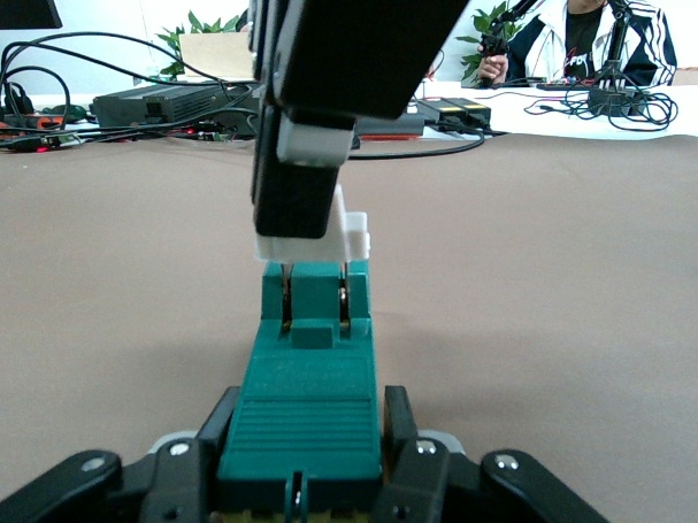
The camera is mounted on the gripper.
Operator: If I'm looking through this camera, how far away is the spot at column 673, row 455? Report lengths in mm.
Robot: 150 mm
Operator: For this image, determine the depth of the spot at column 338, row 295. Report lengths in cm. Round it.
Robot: 17 cm
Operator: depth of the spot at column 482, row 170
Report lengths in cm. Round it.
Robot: 46 cm
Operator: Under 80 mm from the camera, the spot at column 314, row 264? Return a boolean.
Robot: false
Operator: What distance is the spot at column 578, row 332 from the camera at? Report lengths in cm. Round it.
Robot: 21 cm
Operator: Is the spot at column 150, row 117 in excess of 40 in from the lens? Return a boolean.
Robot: false
